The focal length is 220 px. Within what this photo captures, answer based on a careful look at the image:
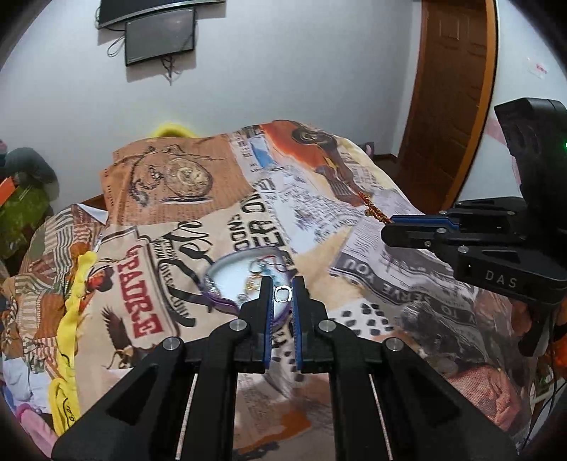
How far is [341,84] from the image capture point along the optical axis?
1.358 metres

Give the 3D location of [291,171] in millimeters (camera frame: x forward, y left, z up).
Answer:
(474, -16, 127)

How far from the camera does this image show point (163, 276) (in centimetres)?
24.9

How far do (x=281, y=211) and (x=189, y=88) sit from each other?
114.3 centimetres

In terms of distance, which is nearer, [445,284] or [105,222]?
[445,284]

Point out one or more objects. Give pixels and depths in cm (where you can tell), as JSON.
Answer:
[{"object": "wooden door", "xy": [454, 100]}, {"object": "yellow cord", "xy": [70, 311]}, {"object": "purple heart-shaped tin", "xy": [226, 283], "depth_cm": 23.9}, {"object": "small silver ring", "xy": [281, 294]}]

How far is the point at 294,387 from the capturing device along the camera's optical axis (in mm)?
158

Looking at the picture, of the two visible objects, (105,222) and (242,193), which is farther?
(105,222)

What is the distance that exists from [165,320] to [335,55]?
1739 millimetres

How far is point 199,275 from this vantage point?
0.257 meters

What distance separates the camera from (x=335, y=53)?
1158 millimetres

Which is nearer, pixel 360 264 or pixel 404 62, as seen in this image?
pixel 360 264

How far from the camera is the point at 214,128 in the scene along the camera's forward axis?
4.045 feet

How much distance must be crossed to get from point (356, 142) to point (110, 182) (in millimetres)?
1896

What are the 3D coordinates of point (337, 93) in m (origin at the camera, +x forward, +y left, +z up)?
(1.400, -0.403, 1.028)

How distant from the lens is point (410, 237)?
0.438ft

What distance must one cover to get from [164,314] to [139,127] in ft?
4.160

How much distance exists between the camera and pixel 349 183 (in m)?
0.566
